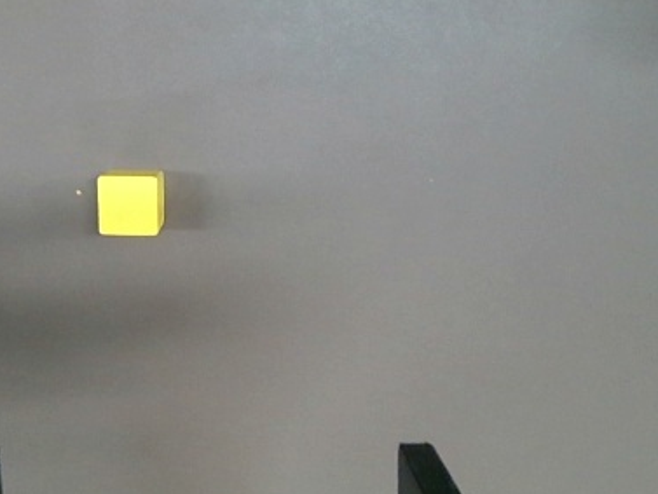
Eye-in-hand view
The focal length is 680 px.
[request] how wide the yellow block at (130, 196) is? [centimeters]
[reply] Approximately 5.3 cm.
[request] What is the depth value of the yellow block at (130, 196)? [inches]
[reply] Estimated at 21.6 in.
